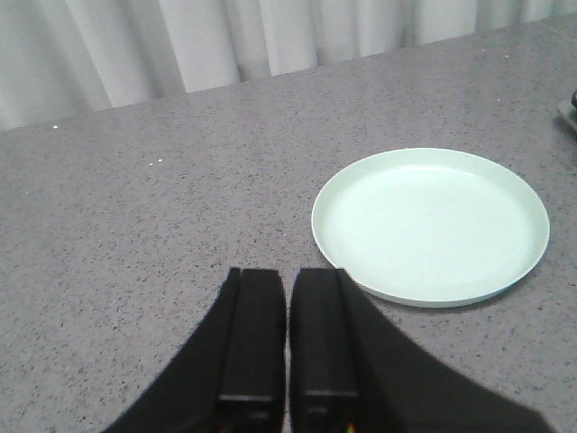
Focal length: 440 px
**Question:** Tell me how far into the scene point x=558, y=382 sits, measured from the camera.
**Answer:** Its depth is about 0.264 meters.

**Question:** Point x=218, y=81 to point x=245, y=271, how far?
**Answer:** Just about 0.604 meters.

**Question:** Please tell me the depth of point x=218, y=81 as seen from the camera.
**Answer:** The depth is 0.675 meters.

